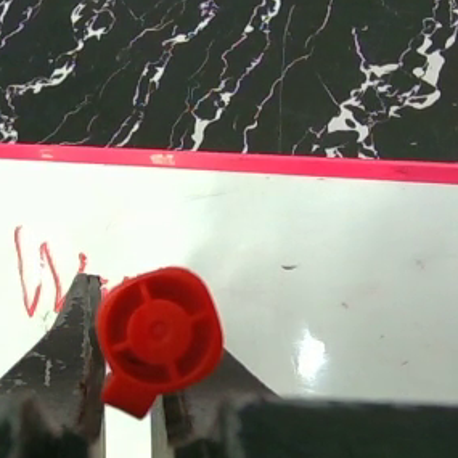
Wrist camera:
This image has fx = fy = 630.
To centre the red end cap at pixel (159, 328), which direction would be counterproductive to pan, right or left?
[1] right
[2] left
1
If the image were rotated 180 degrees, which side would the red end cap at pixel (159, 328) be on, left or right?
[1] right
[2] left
1
